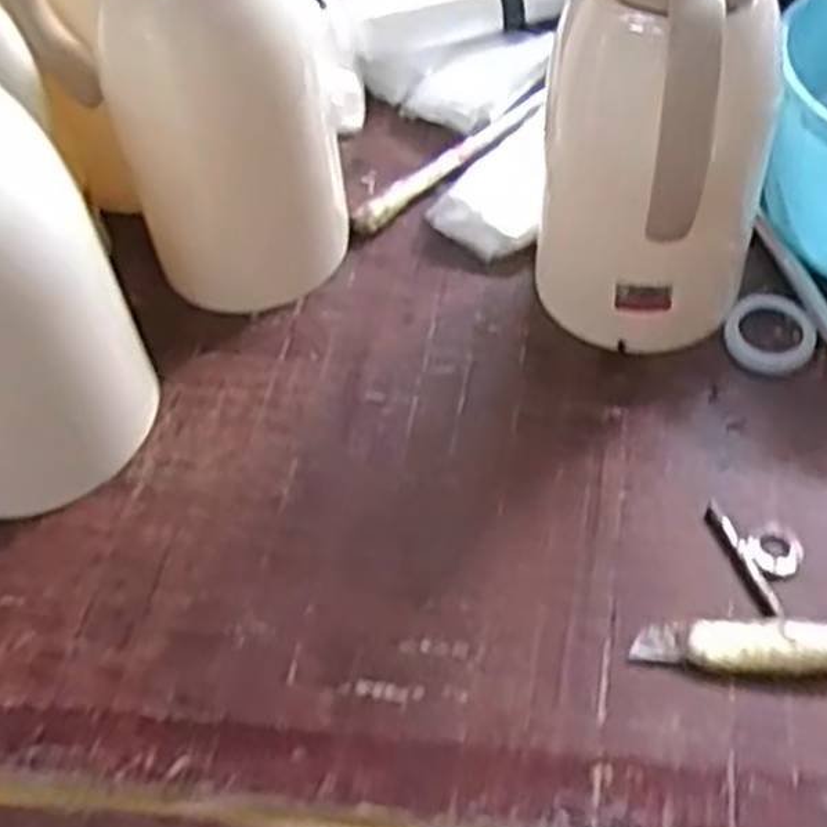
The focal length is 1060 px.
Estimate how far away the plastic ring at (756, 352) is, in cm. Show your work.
Opposite edges: (722, 334), (818, 335)
Real size ≈ 6.0 cm
Size in the image = √((818 - 722)² + (335 - 334)²) = 96 px
Depth = focal length × real size / size in the image = 1060 × 6.0 / 96 = 66.2 cm
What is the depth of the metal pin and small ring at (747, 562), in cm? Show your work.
Opposite edges: (710, 503), (779, 618)
Real size ≈ 7.2 cm
Size in the image = √((779 - 710)² + (618 - 503)²) = 134 px
Depth = focal length × real size / size in the image = 1060 × 7.2 / 134 = 57.0 cm
